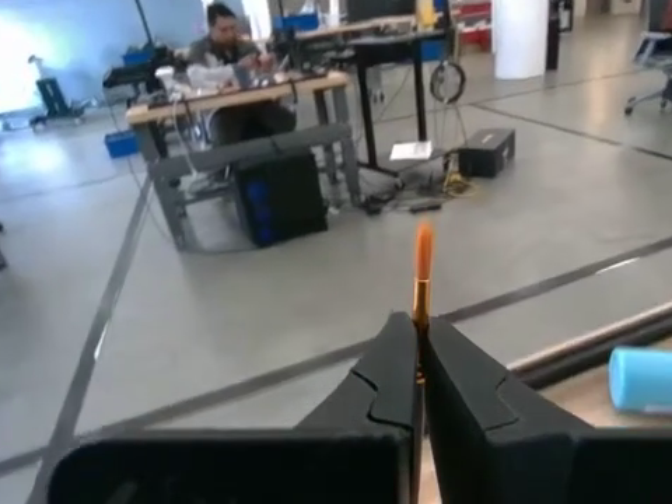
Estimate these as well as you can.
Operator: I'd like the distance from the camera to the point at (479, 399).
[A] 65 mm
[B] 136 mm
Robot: [A]
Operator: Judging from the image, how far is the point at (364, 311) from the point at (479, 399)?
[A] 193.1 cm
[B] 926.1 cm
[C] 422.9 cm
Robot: [A]
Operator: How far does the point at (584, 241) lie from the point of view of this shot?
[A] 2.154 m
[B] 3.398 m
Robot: [A]
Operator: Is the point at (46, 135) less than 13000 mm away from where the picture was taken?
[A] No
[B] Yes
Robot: [B]
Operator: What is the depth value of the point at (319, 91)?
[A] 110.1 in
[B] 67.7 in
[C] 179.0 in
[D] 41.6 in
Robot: [A]
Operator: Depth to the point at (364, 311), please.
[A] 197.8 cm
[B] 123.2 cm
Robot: [A]
